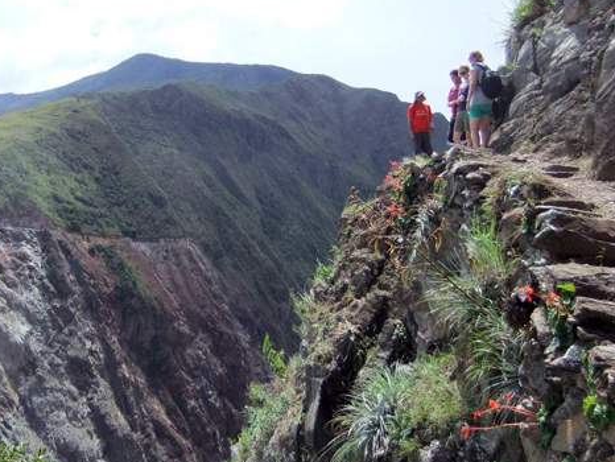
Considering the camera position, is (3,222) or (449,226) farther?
(3,222)

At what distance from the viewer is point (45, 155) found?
108 ft

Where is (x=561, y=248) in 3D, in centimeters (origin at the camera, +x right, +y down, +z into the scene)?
(159, 11, 366)

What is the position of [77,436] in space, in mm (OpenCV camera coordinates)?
(-8870, 7909, 22693)

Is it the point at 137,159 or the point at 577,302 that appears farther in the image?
the point at 137,159

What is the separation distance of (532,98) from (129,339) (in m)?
25.3

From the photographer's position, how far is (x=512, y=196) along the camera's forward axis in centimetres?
451

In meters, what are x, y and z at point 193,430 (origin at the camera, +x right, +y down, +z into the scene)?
(-5.43, 9.52, 27.96)

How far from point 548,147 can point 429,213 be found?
2.01 m

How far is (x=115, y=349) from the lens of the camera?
1083 inches

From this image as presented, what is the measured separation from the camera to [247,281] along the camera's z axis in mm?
38300

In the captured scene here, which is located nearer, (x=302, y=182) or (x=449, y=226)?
(x=449, y=226)

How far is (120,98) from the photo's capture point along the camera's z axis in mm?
46910

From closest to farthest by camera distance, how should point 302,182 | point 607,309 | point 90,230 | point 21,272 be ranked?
point 607,309 < point 21,272 < point 90,230 < point 302,182

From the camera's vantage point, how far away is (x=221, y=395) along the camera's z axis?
1199 inches

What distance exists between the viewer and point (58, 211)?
30.1m

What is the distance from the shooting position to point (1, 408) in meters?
21.5

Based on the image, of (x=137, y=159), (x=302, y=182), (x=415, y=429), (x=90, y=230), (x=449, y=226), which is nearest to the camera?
(x=415, y=429)

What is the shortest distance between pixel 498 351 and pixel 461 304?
0.57m

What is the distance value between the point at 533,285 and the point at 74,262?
27948 mm

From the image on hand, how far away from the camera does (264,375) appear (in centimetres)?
3323

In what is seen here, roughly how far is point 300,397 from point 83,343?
20.9m

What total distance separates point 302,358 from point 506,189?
5.41 m
